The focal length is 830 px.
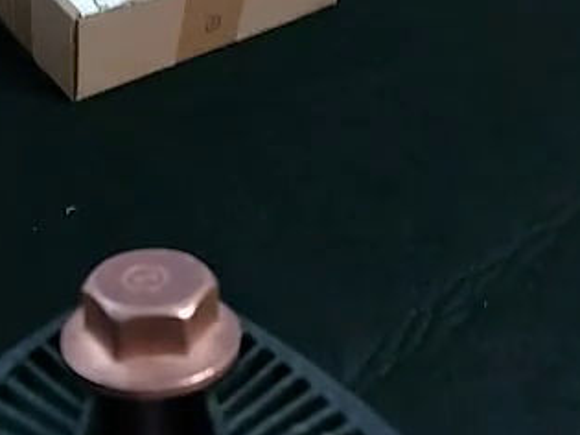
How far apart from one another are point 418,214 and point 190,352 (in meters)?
0.341

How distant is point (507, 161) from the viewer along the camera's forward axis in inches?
18.68

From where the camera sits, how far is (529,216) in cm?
44.8

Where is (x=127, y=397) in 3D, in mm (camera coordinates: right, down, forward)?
(-20, 22, 102)

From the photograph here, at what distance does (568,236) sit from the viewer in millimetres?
443

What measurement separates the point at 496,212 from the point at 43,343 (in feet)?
1.201

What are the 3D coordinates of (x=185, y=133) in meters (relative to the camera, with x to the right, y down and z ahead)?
(-0.057, -0.046, 0.450)

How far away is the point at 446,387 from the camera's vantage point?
0.372 meters

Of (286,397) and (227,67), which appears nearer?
(286,397)

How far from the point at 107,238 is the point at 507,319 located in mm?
193

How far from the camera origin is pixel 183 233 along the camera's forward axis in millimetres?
401

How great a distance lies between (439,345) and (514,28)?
274mm

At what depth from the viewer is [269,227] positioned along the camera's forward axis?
0.415m

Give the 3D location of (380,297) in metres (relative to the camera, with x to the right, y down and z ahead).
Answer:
(0.042, 0.037, 0.395)

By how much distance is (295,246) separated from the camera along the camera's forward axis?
0.409m

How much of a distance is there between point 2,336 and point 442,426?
187 millimetres

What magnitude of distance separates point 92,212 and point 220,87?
12.5 centimetres

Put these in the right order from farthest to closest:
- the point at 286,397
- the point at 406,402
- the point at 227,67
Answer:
the point at 227,67 > the point at 406,402 > the point at 286,397

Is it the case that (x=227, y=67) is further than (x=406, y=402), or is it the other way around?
(x=227, y=67)

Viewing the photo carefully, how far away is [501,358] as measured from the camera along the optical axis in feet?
1.271

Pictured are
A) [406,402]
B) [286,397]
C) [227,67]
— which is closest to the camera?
[286,397]

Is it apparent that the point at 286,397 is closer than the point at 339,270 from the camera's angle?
Yes

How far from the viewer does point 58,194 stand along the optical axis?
1.320 feet
